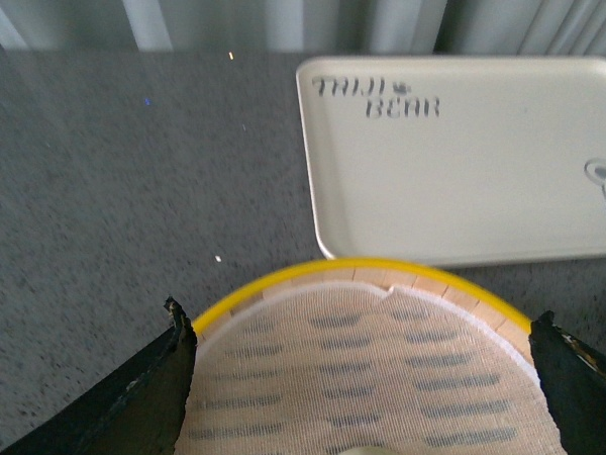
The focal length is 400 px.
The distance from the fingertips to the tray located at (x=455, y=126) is 0.36 meters.
